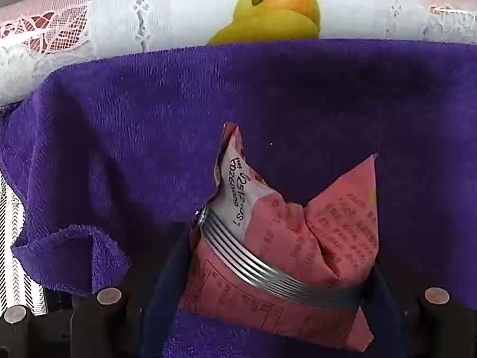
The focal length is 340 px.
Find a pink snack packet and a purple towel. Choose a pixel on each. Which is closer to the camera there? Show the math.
Pink snack packet: at (288, 252), depth ~ 8.7 cm
Purple towel: at (332, 103), depth ~ 17.5 cm
Compare the depths: 8.7 < 17.5
Closer to the camera: pink snack packet
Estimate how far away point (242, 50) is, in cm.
14.8
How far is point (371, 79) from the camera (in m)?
0.175
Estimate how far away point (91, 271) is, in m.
0.108
